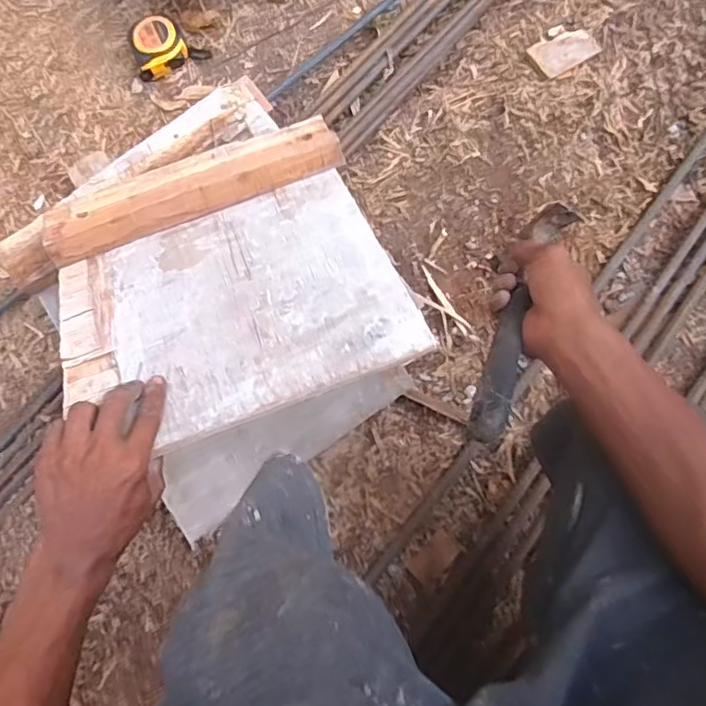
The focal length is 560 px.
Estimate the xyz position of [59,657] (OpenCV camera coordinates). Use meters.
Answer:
(-0.180, 0.184, 0.360)

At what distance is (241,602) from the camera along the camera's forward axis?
270 millimetres

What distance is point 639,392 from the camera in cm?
39.3

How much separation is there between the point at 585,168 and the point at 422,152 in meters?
0.214

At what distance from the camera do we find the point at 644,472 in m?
0.384

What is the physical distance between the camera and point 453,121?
738 mm

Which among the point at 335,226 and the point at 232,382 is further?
the point at 335,226

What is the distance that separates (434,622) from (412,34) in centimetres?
73.4

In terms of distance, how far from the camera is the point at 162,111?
75.4 cm

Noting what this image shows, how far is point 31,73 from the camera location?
776 millimetres

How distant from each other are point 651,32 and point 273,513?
0.814 meters

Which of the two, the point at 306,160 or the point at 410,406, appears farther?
the point at 410,406

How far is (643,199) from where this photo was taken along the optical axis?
722mm

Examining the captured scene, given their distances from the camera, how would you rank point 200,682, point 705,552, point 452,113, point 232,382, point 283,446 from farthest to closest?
point 452,113
point 283,446
point 232,382
point 705,552
point 200,682

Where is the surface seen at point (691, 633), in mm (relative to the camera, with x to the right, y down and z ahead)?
(219, 179, 390)

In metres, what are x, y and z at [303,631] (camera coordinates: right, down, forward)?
(-0.022, 0.120, 0.258)

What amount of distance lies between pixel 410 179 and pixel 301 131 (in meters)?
0.208

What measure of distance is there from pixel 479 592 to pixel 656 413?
1.136 feet

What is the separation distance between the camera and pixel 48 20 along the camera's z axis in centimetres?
78.6

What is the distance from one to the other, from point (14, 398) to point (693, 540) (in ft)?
2.269

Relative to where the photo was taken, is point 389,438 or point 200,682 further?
point 389,438

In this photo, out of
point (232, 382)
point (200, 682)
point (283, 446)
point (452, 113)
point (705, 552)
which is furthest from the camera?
point (452, 113)

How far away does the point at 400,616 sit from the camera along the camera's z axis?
2.112 ft
